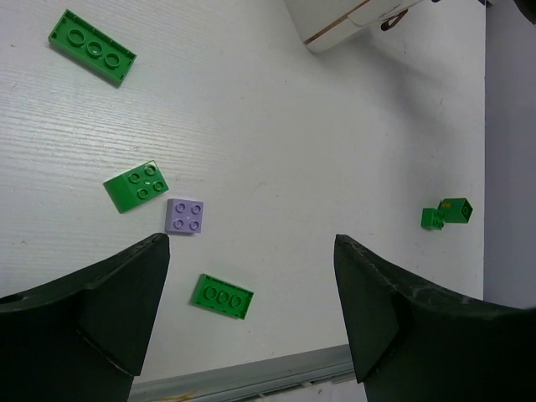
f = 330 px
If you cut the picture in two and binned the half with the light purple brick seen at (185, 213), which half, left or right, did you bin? left
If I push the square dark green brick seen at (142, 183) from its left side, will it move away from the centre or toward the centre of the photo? toward the centre
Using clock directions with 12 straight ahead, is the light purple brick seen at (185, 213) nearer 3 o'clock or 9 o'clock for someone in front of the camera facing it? 3 o'clock
